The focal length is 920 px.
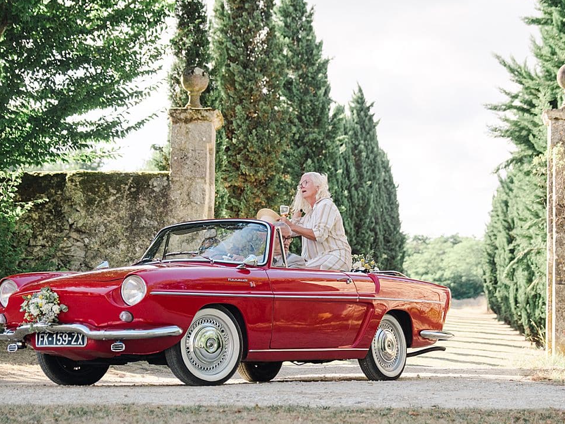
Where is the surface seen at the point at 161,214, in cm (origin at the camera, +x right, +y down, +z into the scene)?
(-164, 3, 1248)

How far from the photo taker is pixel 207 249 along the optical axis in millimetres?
7524

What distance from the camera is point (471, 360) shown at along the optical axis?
55.3 ft

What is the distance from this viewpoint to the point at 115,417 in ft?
16.2

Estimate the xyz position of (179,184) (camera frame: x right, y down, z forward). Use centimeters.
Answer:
(-138, -36, 1240)

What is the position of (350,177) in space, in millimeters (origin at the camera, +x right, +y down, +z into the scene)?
(2076, -1065, 28115)

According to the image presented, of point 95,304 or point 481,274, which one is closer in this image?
point 95,304

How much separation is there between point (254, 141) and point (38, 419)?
15.8 m

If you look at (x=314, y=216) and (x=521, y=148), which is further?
(x=521, y=148)

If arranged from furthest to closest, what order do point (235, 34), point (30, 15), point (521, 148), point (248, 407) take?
point (235, 34) → point (521, 148) → point (30, 15) → point (248, 407)

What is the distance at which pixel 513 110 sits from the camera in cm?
1640

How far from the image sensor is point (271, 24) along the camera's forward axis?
71.6 ft

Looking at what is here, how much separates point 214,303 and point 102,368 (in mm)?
1542

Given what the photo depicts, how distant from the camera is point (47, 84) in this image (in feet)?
40.3

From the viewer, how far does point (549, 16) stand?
51.5 ft

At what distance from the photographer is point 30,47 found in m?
12.0

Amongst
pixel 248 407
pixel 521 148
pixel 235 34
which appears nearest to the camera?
pixel 248 407

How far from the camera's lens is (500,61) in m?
16.5

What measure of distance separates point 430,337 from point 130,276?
3.46 m

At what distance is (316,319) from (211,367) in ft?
3.54

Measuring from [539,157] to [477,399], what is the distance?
23.3 feet

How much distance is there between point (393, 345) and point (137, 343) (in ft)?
9.63

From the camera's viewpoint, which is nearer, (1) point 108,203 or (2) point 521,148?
(1) point 108,203
